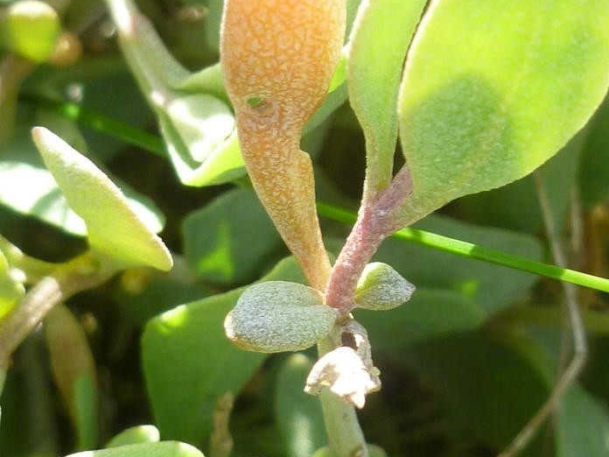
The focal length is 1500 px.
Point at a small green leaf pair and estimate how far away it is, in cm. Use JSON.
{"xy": [304, 311], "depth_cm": 8.2}
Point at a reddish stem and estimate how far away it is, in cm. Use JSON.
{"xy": [366, 241], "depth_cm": 8.5}
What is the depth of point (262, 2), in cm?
7.9
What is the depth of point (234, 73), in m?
0.082
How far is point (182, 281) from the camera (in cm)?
11.7
